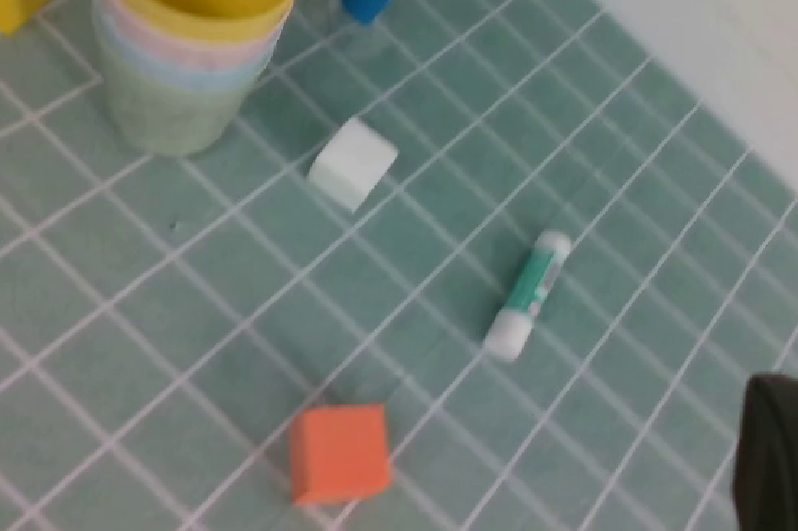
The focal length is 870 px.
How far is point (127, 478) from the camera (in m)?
0.381
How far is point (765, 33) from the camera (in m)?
0.601
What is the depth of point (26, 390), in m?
0.380
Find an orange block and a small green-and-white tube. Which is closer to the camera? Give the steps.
Orange block: pixel (338, 443), depth: about 38.5 cm
Small green-and-white tube: pixel (511, 328), depth: about 47.3 cm
Comparison: 38.5 < 47.3
Closer: orange block
